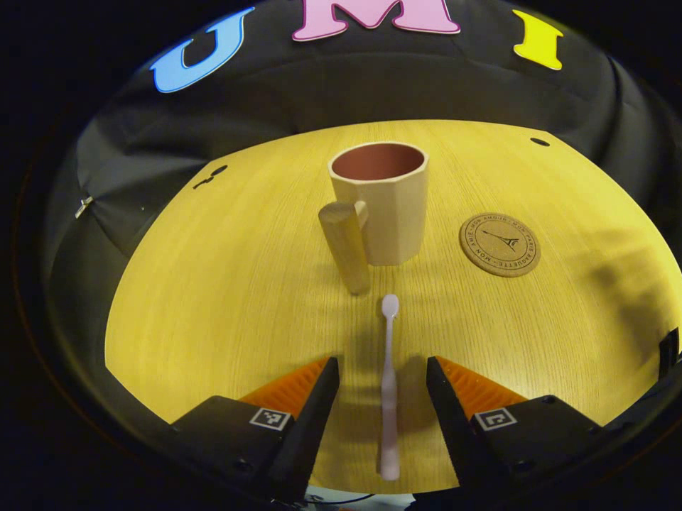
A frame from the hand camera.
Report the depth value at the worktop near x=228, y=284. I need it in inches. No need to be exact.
10

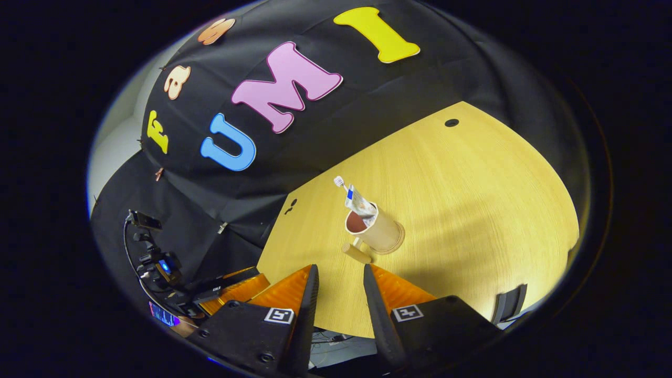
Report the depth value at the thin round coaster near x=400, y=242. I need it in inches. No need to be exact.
13

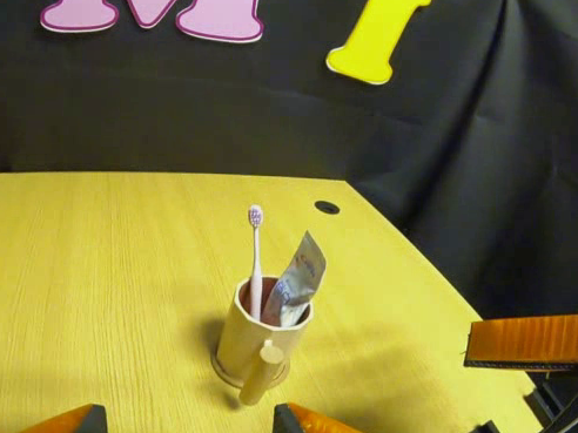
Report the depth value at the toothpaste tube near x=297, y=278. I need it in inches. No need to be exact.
14

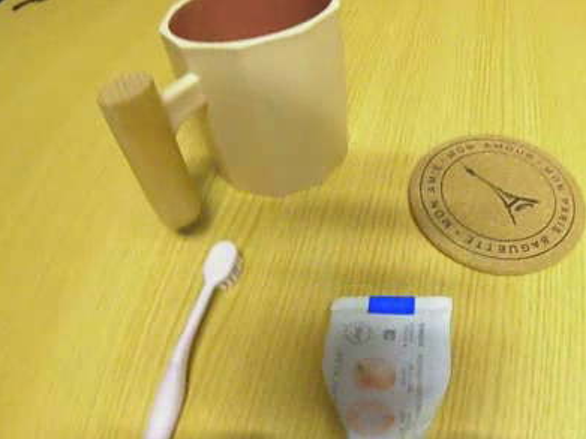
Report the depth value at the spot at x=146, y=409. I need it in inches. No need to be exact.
8

